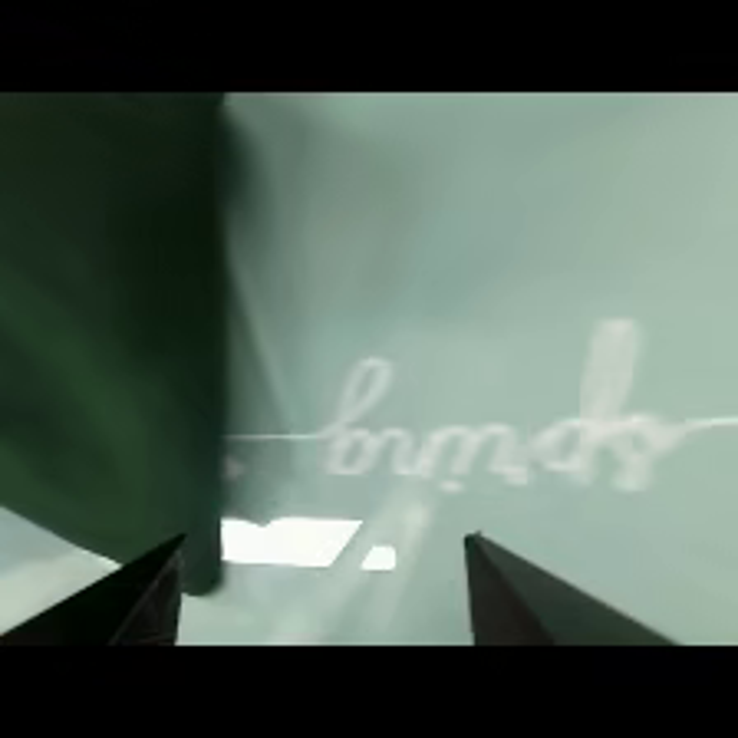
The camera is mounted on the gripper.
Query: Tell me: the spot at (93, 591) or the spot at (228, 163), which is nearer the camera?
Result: spot at (93, 591)
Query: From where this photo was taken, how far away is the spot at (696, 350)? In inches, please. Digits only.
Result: 7.0
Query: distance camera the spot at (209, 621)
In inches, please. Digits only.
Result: 11.7
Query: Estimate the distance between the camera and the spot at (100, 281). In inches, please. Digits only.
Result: 9.5
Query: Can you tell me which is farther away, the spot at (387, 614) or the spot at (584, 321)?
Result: spot at (387, 614)
